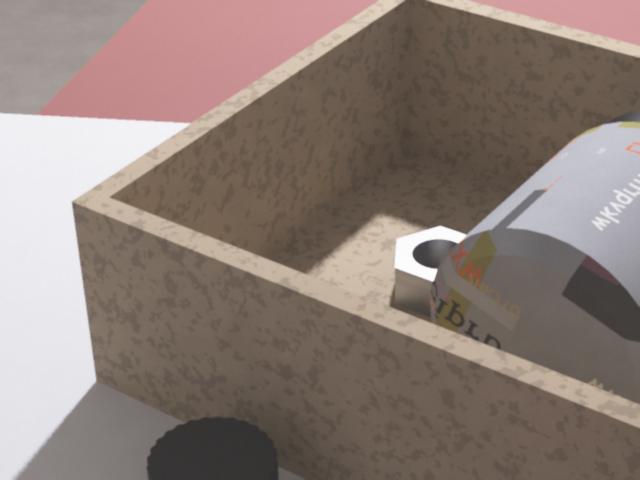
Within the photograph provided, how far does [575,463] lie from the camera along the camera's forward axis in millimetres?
425

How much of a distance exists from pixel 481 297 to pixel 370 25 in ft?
0.54

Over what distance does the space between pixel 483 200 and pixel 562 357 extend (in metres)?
0.17

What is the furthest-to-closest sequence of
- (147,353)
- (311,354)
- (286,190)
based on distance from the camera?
(286,190) > (147,353) > (311,354)

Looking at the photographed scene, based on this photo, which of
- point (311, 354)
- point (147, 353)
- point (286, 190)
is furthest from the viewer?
point (286, 190)

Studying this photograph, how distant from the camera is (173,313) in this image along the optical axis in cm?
50.2

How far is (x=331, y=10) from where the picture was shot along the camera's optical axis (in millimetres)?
799

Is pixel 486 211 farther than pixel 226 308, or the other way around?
pixel 486 211

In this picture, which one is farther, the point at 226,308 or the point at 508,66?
the point at 508,66

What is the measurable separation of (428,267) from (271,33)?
0.762 ft

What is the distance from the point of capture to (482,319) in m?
0.49

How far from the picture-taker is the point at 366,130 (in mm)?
633

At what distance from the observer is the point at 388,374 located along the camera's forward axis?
454 mm

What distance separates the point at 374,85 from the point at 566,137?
0.08 metres

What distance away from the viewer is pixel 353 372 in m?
0.46

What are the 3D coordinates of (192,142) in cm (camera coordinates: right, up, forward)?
(-4.4, 3.4, 53.6)

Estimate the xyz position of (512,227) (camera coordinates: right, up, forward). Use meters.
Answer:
(0.058, 0.004, 0.470)

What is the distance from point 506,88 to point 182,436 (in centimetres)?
22.1

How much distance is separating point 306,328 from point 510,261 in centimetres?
6.5

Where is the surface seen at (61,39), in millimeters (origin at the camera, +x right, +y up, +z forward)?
(-477, 370, 2859)

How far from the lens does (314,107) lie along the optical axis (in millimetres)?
595

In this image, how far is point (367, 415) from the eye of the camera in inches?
18.43
